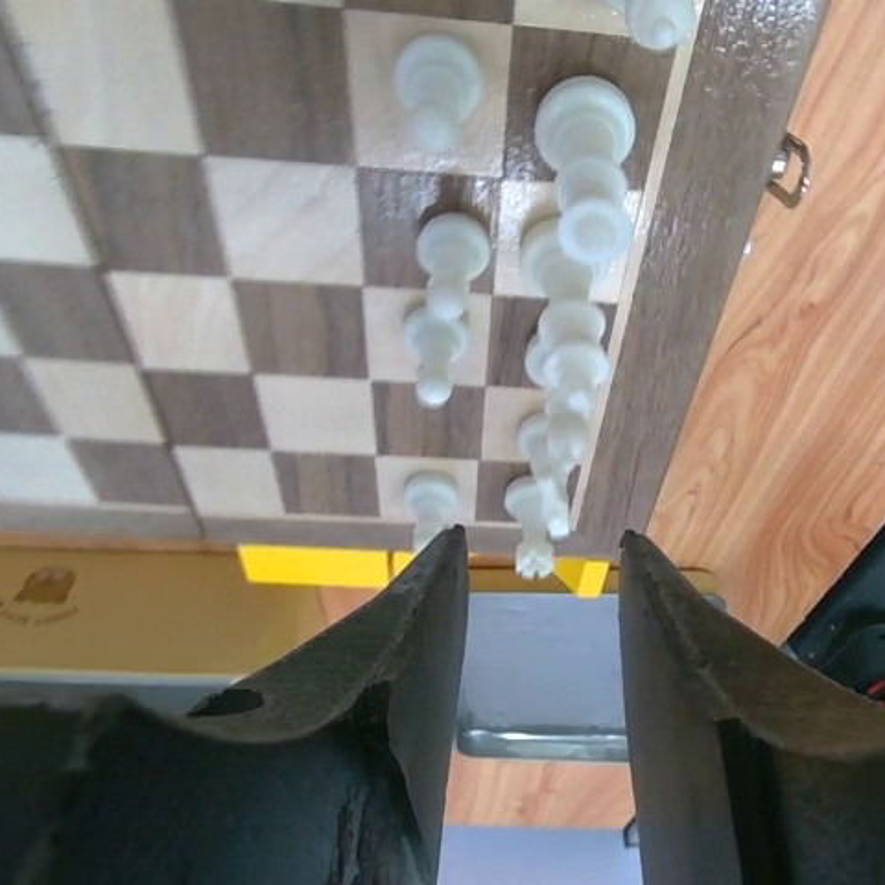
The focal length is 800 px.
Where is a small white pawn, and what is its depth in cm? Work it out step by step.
Pixel: (436, 65)
Opposite edges: (404, 103), (481, 77)
Apparent size = √((481 - 404)² + (103 - 77)²) = 81 px
Real size ≈ 1.5 cm
Depth = focal length × real size / apparent size = 800 × 1.5 / 81 = 14.8 cm
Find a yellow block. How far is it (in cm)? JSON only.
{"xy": [316, 566], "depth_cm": 27.8}
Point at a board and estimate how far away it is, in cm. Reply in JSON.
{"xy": [98, 194], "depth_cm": 16.4}
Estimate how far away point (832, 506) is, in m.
0.299
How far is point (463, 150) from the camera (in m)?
0.159
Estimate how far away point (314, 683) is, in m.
0.077
